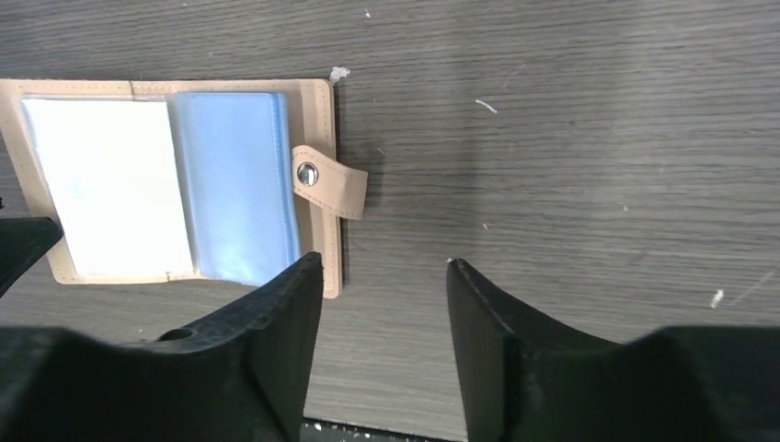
### Would the gripper have to move left or right to meet the card holder located at (328, 200)?
Left.

### how far ahead of the gripper tips is the card holder located at (328, 200) along its axis
3.1 cm.

